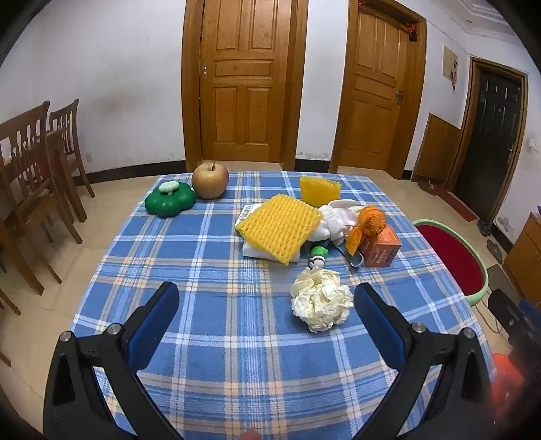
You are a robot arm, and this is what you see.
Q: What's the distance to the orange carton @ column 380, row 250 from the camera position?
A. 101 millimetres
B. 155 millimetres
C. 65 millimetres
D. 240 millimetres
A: D.
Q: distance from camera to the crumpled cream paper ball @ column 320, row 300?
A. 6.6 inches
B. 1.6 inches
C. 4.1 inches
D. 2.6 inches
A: A.
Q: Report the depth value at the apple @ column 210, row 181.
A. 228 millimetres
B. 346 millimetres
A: B.
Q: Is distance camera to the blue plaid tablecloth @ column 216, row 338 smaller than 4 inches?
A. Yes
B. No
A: B.
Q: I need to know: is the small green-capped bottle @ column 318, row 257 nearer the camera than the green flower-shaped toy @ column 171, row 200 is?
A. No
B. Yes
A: B.
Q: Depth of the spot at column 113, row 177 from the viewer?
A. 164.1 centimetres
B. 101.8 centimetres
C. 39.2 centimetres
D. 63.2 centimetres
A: A.
